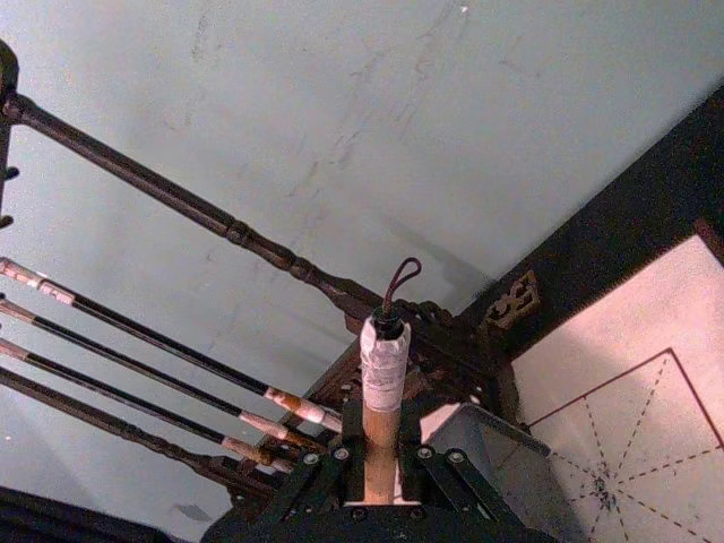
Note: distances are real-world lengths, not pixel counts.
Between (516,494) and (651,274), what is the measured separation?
0.140m

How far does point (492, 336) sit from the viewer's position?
0.317 metres

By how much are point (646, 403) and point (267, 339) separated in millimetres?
360

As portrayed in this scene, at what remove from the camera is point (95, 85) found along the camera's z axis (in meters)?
0.320

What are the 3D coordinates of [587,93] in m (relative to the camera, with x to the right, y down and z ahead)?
(0.148, -0.116, 0.286)

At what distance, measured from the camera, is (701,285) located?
21.3 centimetres

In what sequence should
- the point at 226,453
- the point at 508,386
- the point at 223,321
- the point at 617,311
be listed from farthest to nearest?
the point at 226,453 > the point at 223,321 > the point at 508,386 > the point at 617,311

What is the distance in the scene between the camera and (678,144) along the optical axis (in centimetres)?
27.6

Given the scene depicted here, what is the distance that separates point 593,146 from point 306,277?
0.219 metres

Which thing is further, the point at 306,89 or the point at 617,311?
the point at 306,89

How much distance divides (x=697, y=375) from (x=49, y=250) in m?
0.516

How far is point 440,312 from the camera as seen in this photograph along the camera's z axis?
0.307 metres

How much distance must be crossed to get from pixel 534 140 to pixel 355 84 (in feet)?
0.426

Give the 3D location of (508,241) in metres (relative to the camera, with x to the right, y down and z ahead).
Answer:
(0.122, -0.025, 0.364)

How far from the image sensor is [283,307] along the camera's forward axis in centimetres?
44.6

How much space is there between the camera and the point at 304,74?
0.299 m

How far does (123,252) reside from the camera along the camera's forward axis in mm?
424

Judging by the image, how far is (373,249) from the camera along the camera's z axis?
38.5 cm

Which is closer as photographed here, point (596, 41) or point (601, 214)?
point (596, 41)

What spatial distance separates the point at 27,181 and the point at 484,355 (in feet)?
1.328

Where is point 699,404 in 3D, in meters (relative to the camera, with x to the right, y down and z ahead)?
(0.146, 0.057, 0.189)

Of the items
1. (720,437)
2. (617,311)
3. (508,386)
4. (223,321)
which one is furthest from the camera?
(223,321)
